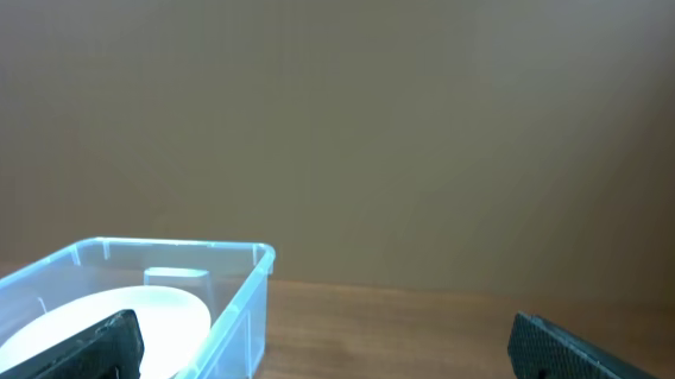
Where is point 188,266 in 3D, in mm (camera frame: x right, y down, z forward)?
(-198, 102, 509)

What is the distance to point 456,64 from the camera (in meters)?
0.54

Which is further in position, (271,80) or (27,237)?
(27,237)

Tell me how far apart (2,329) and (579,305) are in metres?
0.75

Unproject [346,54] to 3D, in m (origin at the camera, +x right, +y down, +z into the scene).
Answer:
(0.013, -0.198, 0.563)

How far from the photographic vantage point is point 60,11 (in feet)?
2.01

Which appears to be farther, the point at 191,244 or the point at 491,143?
the point at 491,143

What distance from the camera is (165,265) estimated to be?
0.51 meters

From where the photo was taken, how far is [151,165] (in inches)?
26.19

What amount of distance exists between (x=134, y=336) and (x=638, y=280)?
72.3 cm

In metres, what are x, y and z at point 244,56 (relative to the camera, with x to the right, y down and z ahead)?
(-0.142, -0.203, 0.586)

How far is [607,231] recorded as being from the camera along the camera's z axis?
0.58m

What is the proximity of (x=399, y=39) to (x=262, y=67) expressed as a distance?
20.9 centimetres

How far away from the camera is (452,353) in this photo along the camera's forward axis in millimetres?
489

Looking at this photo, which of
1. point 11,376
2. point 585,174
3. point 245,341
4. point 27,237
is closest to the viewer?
point 11,376

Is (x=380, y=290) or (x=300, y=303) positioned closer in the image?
(x=300, y=303)

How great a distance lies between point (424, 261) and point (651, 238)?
1.097 feet

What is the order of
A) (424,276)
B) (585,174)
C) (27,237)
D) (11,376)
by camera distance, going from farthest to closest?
(27,237) → (424,276) → (585,174) → (11,376)

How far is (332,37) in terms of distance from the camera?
1.835 ft

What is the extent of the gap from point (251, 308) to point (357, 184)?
0.28 metres

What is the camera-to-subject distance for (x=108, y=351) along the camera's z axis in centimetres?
7.9

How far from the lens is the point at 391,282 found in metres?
0.66

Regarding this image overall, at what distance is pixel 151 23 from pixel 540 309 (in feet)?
2.44
